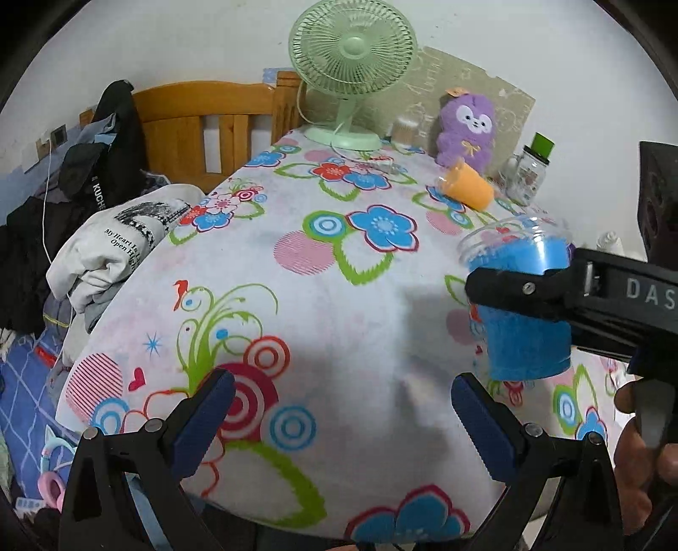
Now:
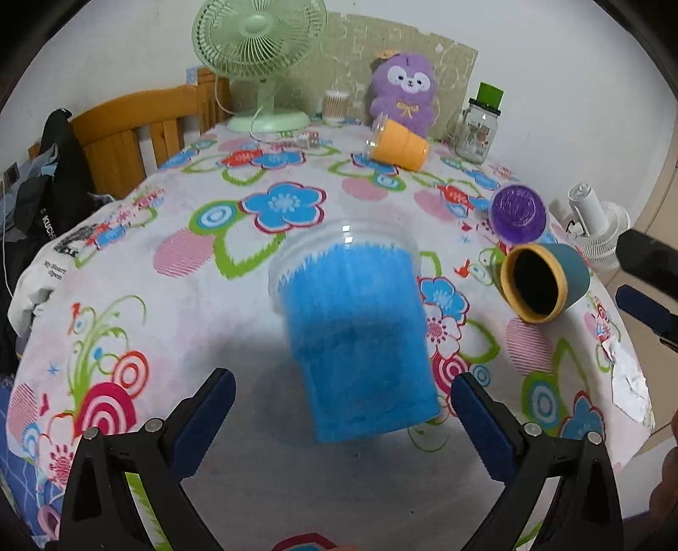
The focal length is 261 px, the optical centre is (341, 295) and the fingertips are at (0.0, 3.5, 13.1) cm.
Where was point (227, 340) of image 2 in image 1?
[363, 339]
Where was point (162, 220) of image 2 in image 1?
[270, 217]
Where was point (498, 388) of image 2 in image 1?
[538, 390]
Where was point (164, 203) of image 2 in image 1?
[267, 201]
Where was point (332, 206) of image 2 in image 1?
[423, 235]
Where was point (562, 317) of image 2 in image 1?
[582, 348]
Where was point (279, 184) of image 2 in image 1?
[375, 206]
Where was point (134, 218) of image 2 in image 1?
[237, 209]
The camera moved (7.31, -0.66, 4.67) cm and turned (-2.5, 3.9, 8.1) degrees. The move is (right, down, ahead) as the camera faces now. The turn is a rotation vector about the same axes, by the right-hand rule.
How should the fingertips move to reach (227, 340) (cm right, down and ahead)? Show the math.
Same point in image 1: (363, 339)
Lens distortion: too large to triangulate
Depth ~ 14.0 cm
Right of the camera ~ -6.6 cm
Down from the camera ~ 2.6 cm
Offset = (right, down, depth) - fingertips = (-6.6, 2.6, 14.0) - (0.0, 3.5, 13.1) = (-6.6, -0.9, 0.9) cm
Is that point where the fingertips would close? no
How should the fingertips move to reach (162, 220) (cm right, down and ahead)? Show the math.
Same point in image 1: (270, 217)
Lens distortion: too large to triangulate
Depth ~ 20.4 cm
Right of the camera ~ -17.6 cm
Down from the camera ~ -7.4 cm
Offset = (right, down, depth) - fingertips = (-17.6, -7.4, 20.4) - (0.0, 3.5, 13.1) = (-17.6, -10.9, 7.3) cm
Is that point where the fingertips would close? no
